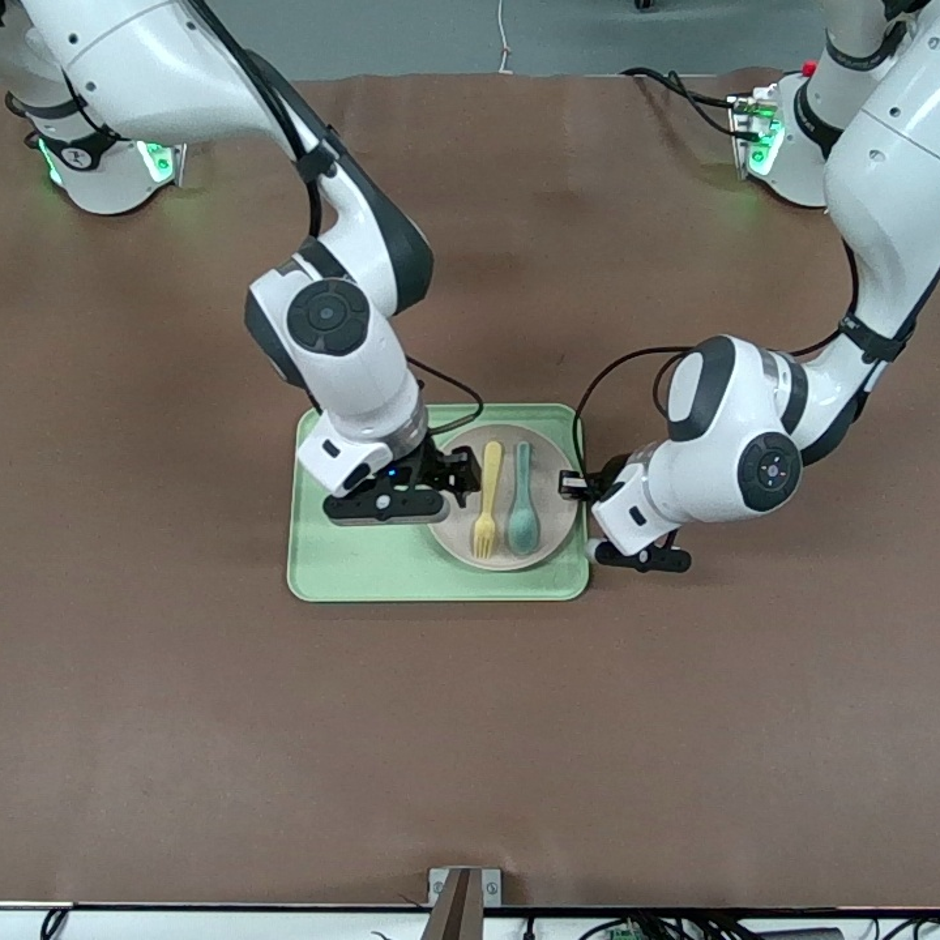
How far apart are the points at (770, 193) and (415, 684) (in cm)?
89.4
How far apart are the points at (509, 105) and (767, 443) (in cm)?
83.7
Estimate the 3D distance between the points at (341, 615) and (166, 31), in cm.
67.5
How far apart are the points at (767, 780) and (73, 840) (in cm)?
80.5
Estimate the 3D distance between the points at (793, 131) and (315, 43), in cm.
178.9
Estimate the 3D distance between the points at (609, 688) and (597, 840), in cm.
17.1
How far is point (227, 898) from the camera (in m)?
0.968
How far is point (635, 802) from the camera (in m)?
0.996
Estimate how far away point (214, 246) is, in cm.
128.6
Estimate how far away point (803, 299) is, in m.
1.236
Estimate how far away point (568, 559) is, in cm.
109.9
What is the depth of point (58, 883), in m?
0.976
